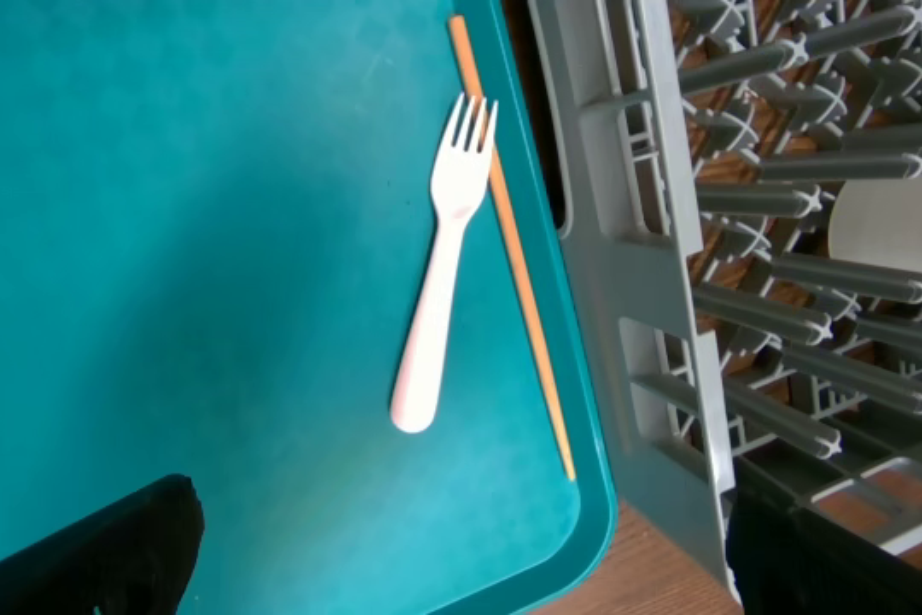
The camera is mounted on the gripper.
horizontal and vertical TCP correction for the wooden chopstick (m):
left by 0.003, up by 0.075
tool-frame planar end effector move to the teal tray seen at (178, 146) (m):
left by 0.119, up by 0.032
depth reading for the wooden chopstick (m):
0.242
gripper approach offset of the teal tray (m):
0.165
vertical error from the tool axis to the white fork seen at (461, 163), wrist view (m):
up by 0.020
remaining stroke from the jaw tips to the white fork (m):
0.186
